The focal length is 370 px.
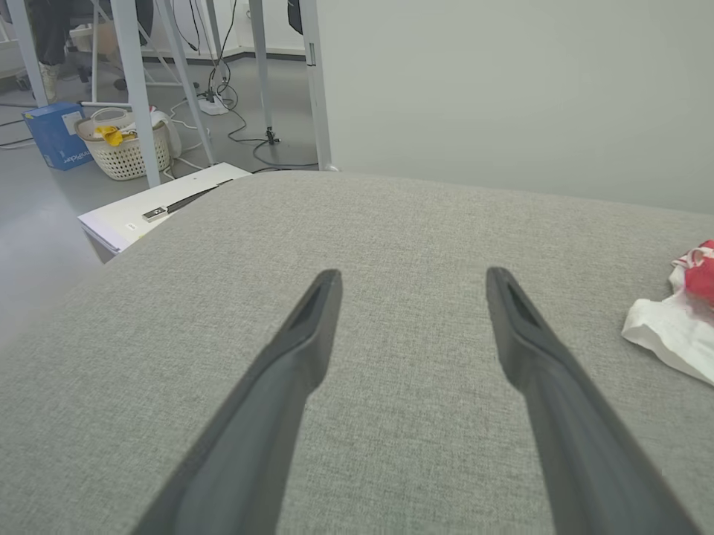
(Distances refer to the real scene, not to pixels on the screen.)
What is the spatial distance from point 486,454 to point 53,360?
245mm

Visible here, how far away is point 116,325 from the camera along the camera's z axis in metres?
0.244

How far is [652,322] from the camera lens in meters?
0.182

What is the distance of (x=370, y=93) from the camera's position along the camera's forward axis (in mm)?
565

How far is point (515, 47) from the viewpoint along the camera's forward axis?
44.9 centimetres

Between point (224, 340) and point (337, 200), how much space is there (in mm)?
174

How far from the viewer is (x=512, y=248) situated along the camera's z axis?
0.266 metres

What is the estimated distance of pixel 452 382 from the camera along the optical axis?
18.5 cm

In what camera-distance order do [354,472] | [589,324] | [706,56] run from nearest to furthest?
1. [354,472]
2. [589,324]
3. [706,56]

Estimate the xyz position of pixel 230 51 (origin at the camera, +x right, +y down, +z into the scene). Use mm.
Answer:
(-850, -1457, 2476)

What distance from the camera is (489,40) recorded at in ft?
1.500

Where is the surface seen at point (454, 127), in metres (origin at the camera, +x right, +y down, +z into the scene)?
(0.151, -0.219, 0.545)

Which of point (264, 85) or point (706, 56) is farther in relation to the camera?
point (264, 85)

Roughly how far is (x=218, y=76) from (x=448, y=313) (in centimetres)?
203.6

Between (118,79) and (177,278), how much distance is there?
7.450 feet

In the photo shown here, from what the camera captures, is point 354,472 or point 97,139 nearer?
point 354,472

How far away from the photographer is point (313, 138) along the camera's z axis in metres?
1.434

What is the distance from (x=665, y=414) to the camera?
6.28 inches

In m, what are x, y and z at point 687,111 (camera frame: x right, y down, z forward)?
(0.430, -0.205, 0.410)

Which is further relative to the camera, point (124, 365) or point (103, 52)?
point (103, 52)

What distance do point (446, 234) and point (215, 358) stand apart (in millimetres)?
184

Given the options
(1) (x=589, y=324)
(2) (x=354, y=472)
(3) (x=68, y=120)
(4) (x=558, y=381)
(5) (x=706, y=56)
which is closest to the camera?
(4) (x=558, y=381)
